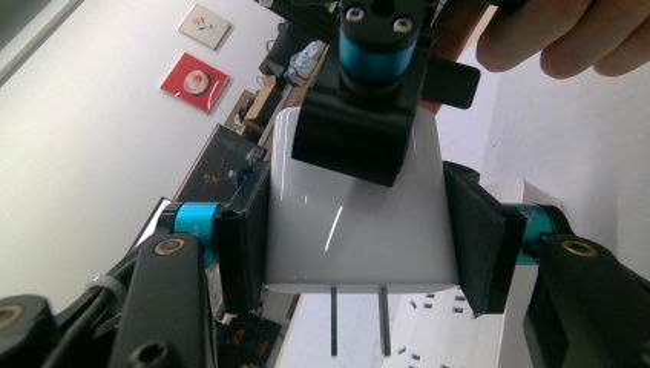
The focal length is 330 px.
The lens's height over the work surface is 16.6 cm.
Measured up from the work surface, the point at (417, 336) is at 3.2 cm.
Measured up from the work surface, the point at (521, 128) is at 0.0 cm.
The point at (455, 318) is 3.2 cm above the work surface.
